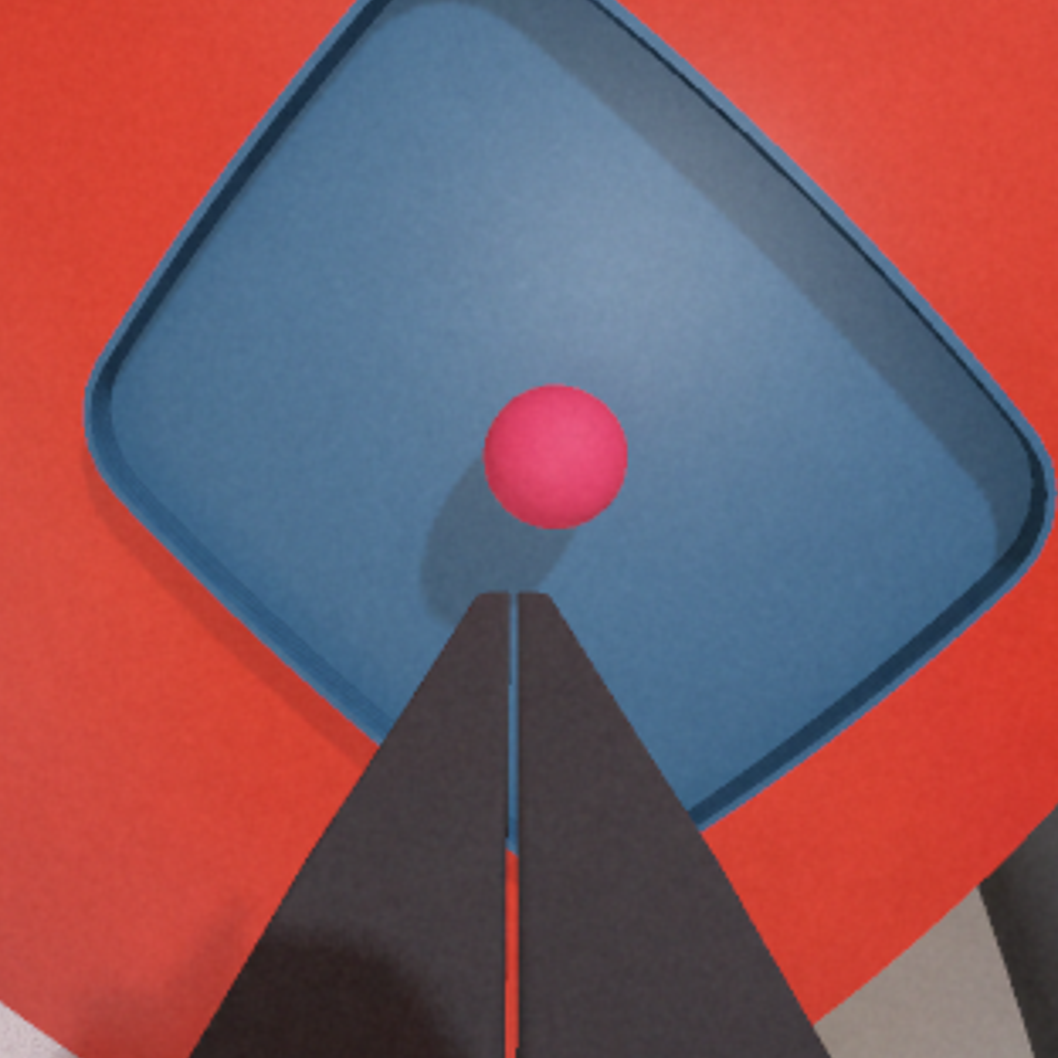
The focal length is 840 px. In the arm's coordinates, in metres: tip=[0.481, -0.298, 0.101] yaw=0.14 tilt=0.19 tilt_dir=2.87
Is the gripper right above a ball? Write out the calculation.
Ball: at (554, 456)
Spot straight below the gripper: (605, 371)
Offset right in the image ≈ -0.009 m
Offset up in the image ≈ -0.015 m
Image right, in the arm's axes = (cos(yaw), sin(yaw)) = (cos(0.14), sin(0.14)) = (0.990, 0.140)
Image up, in the arm's axes = (-sin(yaw), cos(yaw)) = (-0.140, 0.990)
Move = offset right × image right + offset up × image up = -0.009 × (0.990, 0.140) + (-0.015) × (-0.140, 0.990) = (-0.007, -0.016) m
New position = tip + move = (0.481, -0.298) + (-0.007, -0.016) = (0.474, -0.314) m
Length of the move = √((-0.007)² + (-0.016)²) = 0.017 m
Lined up (within 0.02 m)? 0.017 < 0.02, so yes
